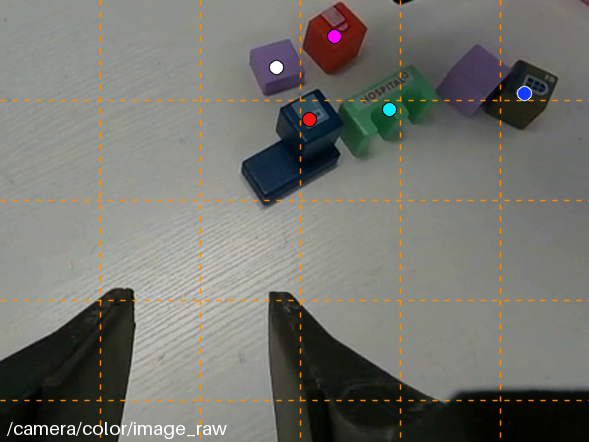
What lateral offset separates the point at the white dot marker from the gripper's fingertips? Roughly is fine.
0.04 m to the right
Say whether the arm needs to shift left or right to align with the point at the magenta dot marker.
right
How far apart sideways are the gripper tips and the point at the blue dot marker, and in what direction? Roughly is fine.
0.21 m to the right
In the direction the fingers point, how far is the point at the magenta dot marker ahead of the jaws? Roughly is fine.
roughly 0.27 m
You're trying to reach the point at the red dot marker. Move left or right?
right
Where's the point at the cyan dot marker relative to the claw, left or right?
right
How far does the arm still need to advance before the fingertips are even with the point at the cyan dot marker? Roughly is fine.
roughly 0.22 m
